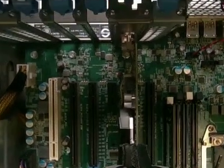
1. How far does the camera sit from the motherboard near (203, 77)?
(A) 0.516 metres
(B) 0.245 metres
(B) 0.245 metres
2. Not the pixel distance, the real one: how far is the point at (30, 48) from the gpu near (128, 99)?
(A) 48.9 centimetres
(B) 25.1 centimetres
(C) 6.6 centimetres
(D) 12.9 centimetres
(D) 12.9 centimetres
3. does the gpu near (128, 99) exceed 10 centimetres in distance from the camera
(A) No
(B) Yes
(B) Yes
